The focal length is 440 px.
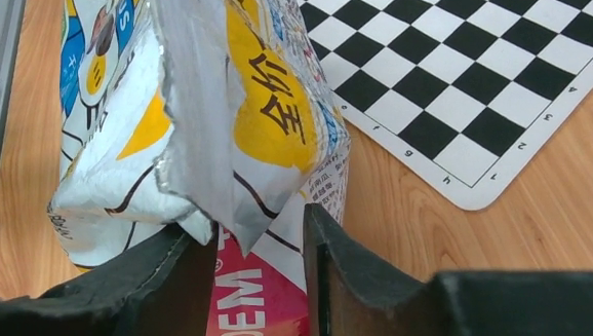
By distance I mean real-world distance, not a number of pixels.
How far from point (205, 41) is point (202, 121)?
2.6 cm

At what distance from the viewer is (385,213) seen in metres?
0.351

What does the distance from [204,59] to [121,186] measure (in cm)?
3.8

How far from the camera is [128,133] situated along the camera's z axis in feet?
0.387

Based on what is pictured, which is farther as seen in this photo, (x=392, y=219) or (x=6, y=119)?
(x=6, y=119)

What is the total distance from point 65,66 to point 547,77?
387mm

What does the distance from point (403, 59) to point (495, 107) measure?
0.310 feet

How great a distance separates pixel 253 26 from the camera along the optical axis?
0.169m

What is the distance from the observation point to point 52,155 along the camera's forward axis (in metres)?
0.422

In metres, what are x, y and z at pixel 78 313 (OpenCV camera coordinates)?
(-0.025, 0.017, 0.049)

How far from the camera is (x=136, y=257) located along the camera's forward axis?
0.305ft

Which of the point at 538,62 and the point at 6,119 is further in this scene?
the point at 6,119

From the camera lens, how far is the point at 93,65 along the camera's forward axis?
21.6cm

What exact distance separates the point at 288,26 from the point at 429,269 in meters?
0.206

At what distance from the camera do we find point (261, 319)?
209 millimetres

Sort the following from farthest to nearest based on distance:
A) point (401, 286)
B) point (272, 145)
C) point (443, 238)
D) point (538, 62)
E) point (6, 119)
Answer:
point (6, 119) → point (538, 62) → point (443, 238) → point (272, 145) → point (401, 286)

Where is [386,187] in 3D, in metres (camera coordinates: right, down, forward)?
(0.072, 0.016, 0.362)

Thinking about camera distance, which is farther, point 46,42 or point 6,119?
point 46,42

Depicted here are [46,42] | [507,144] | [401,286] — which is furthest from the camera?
[46,42]

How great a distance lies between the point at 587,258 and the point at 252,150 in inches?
11.80

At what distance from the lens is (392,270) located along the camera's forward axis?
3.43 inches

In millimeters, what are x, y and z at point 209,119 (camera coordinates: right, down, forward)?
(-20, -11, 99)

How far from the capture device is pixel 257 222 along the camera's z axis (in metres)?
0.117
